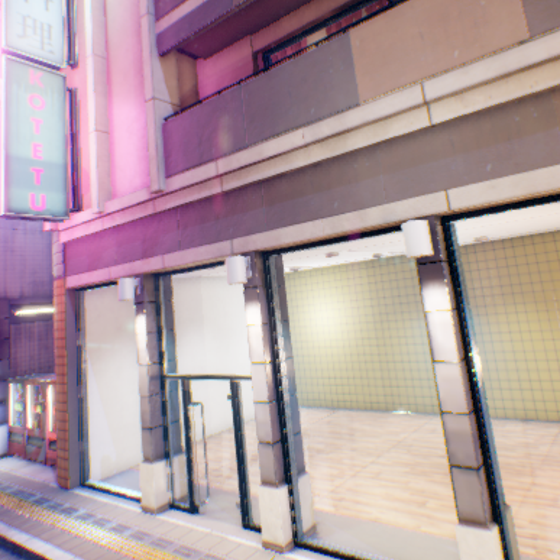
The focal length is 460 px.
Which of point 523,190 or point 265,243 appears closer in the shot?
point 523,190

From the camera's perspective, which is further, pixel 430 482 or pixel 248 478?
pixel 248 478

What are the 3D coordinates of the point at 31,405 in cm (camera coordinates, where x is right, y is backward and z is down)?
(-679, -1320, 332)

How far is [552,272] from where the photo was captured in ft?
37.1

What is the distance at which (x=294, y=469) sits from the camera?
24.6 feet

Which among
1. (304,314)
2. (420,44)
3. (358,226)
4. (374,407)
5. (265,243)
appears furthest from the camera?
(304,314)

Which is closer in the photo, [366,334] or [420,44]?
[420,44]

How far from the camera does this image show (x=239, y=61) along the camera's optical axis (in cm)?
877

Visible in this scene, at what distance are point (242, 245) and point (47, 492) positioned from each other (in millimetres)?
7295

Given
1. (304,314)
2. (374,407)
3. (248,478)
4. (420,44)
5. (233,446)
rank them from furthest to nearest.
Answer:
(304,314), (374,407), (233,446), (248,478), (420,44)

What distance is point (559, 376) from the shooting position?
11.4 meters

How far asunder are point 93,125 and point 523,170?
8262mm

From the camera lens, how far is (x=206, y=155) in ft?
24.8

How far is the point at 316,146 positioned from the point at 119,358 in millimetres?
7879

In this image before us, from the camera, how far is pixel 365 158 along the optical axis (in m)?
6.00

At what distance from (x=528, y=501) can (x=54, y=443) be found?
1057cm

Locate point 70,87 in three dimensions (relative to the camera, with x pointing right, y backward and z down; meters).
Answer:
(-5.10, -10.63, -4.69)

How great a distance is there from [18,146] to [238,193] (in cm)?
514

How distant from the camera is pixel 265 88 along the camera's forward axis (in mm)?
6725

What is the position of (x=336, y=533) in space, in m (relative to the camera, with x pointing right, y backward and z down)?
(0.83, -7.45, 3.65)

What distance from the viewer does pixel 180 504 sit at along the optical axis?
8.91 meters

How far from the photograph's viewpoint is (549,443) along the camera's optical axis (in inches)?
399

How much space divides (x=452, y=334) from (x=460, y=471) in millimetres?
1477
